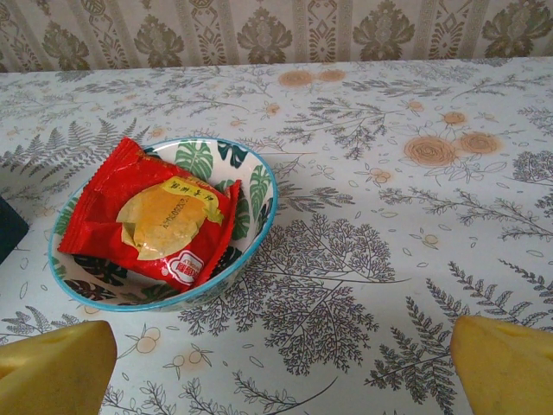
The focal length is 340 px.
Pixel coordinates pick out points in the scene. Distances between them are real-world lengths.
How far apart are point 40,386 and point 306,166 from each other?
0.233 meters

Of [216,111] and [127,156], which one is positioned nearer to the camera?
[127,156]

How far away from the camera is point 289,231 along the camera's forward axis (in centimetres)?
23.3

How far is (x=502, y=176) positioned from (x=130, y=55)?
462mm

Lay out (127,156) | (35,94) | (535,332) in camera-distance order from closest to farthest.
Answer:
(535,332) < (127,156) < (35,94)

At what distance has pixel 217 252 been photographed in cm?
19.0

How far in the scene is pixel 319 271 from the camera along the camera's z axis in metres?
0.208

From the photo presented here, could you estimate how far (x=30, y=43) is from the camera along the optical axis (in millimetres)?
467

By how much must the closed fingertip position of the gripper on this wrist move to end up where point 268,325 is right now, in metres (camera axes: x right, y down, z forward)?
(-0.007, 0.030, 0.094)

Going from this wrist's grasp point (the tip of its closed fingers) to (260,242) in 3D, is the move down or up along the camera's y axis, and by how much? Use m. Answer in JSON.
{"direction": "up", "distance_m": 0.019}

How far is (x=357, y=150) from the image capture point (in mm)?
285

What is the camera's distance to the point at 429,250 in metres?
0.211

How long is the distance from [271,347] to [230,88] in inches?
11.73

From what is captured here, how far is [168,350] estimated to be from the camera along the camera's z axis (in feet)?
0.600

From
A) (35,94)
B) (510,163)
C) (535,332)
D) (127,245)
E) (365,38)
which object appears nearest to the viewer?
(535,332)

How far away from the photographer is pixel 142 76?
0.431 meters

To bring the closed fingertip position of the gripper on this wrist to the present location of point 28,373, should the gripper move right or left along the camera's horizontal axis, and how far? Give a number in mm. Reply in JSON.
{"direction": "left", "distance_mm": 50}

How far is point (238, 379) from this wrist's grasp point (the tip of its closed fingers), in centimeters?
9.4

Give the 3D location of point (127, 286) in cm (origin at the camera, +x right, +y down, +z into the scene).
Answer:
(-8.5, 4.5, 18.9)

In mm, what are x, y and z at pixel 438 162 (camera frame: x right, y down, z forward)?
(126, -35, 265)

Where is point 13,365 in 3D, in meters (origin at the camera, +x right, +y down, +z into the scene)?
(-0.056, 0.033, 0.071)

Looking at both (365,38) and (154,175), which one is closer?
(154,175)

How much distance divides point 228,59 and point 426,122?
26.9cm

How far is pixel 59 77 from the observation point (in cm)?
45.8

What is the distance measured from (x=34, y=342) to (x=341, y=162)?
0.778ft

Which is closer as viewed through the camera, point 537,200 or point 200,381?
point 200,381

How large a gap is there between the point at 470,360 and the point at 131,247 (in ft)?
0.540
